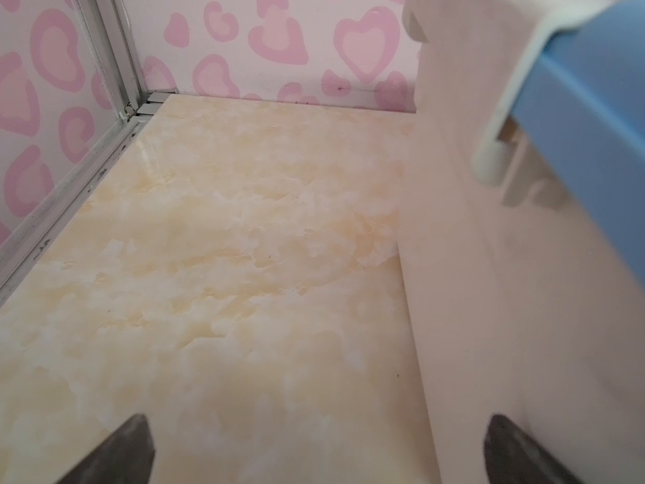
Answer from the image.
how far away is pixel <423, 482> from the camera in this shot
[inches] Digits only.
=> 6.7
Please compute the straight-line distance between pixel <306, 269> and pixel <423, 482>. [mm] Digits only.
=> 134
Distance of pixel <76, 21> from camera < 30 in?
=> Yes
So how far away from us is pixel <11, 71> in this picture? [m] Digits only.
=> 0.300
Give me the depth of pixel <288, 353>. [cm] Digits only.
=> 20.8
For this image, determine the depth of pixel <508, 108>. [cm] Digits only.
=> 6.7
